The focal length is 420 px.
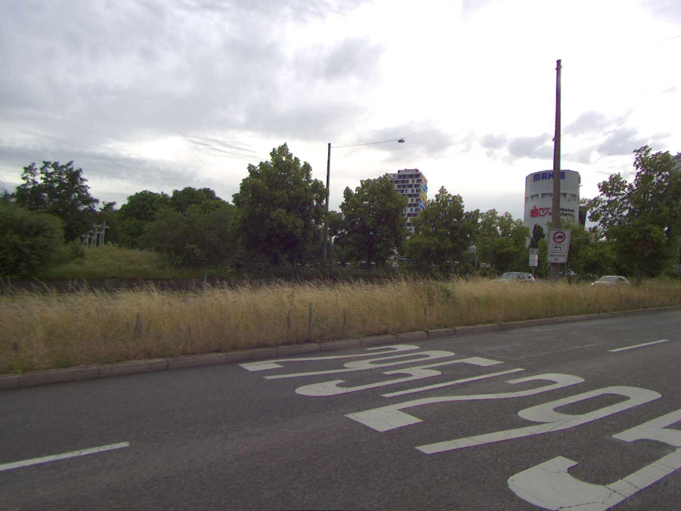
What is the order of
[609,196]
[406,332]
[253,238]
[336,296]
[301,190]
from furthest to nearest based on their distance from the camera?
1. [253,238]
2. [301,190]
3. [609,196]
4. [336,296]
5. [406,332]

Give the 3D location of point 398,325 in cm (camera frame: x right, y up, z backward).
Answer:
(142, -166, -1042)

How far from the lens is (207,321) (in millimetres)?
8582

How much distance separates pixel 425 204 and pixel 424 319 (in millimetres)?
35459

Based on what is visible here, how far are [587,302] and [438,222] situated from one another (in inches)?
1154

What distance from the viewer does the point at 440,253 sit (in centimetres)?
4391

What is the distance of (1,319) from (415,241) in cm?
3934

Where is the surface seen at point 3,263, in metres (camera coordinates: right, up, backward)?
(-18.97, -0.45, -22.73)

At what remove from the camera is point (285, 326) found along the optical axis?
28.6 ft

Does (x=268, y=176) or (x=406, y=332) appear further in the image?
(x=268, y=176)

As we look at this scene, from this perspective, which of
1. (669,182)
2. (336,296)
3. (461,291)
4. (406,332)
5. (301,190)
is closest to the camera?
(406,332)

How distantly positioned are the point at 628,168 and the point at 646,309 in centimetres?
1127

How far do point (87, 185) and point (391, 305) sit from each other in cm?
5745

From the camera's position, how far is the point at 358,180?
4170 cm

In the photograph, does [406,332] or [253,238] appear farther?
[253,238]

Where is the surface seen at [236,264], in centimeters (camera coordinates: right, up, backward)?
(-839, -72, -3335)

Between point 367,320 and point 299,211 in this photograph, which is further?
point 299,211

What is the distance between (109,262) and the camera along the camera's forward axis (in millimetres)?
27223

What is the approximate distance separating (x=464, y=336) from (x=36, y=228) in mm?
26519

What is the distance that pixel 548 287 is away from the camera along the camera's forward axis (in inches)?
621

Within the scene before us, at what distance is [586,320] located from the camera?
1365 cm

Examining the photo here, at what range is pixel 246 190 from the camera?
104ft

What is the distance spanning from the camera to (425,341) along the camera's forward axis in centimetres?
964
